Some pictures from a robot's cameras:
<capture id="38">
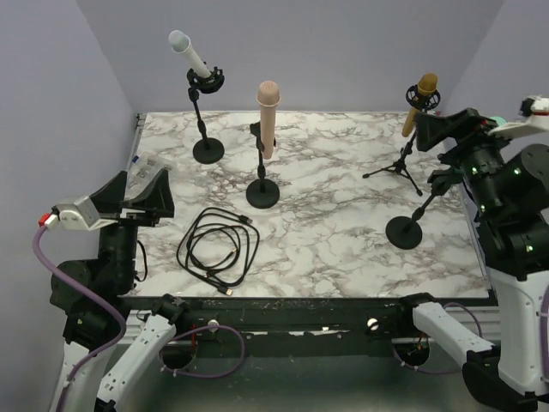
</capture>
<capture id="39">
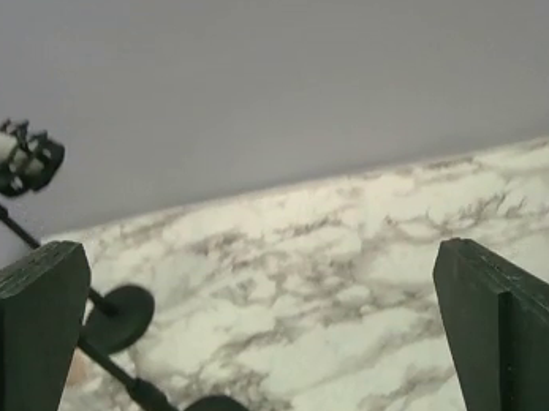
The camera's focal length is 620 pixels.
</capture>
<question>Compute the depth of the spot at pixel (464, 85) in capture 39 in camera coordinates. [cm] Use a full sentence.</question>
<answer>The range from the camera to the spot at pixel (464, 85) in capture 39 is 73.6 centimetres.</answer>
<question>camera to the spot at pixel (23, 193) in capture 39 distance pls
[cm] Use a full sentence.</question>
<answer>The spot at pixel (23, 193) in capture 39 appears at a camera distance of 71.3 centimetres.</answer>
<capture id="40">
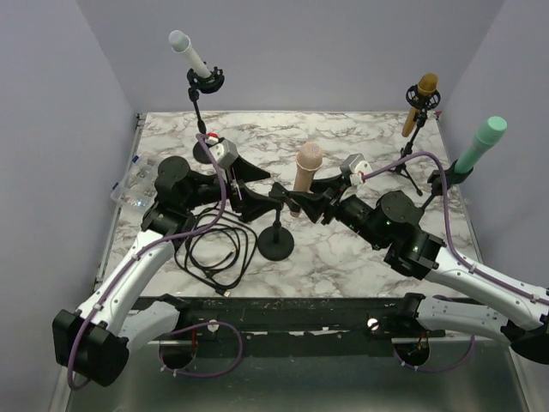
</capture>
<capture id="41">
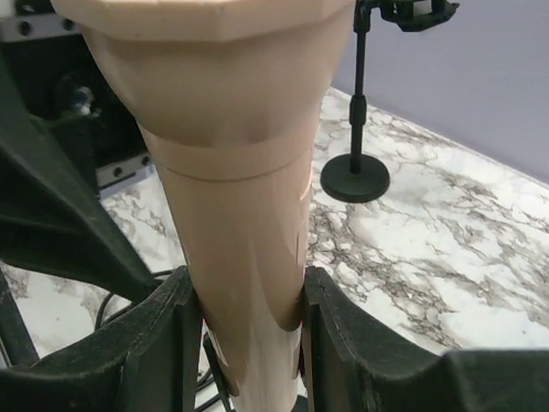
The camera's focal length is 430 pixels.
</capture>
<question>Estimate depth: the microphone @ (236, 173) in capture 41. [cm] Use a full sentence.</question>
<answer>Looking through the camera, the microphone @ (236, 173) in capture 41 is about 8.2 centimetres away.</answer>
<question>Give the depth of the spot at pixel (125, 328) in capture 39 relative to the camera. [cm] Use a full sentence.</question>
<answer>The camera sees the spot at pixel (125, 328) in capture 39 at a depth of 85.7 centimetres.</answer>
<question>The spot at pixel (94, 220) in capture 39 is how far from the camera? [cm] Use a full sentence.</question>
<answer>The spot at pixel (94, 220) in capture 39 lies at roughly 107.2 centimetres from the camera.</answer>
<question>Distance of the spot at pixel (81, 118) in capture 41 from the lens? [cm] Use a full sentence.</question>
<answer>The image puts the spot at pixel (81, 118) in capture 41 at a depth of 20.6 centimetres.</answer>
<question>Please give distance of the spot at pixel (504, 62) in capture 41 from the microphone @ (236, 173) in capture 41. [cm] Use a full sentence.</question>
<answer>The spot at pixel (504, 62) in capture 41 and the microphone @ (236, 173) in capture 41 sit about 68.2 centimetres from each other.</answer>
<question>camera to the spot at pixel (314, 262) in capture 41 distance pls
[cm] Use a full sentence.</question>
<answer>The camera is separated from the spot at pixel (314, 262) in capture 41 by 59.1 centimetres.</answer>
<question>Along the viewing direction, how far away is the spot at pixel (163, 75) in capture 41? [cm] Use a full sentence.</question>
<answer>The distance from the camera to the spot at pixel (163, 75) in capture 41 is 6.5 centimetres.</answer>
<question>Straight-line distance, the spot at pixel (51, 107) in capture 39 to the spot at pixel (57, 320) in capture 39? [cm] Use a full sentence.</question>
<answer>The distance from the spot at pixel (51, 107) in capture 39 to the spot at pixel (57, 320) in capture 39 is 81.6 centimetres.</answer>
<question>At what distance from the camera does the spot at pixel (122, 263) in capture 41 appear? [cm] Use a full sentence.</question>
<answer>The distance from the camera to the spot at pixel (122, 263) in capture 41 comes out to 16.5 centimetres.</answer>
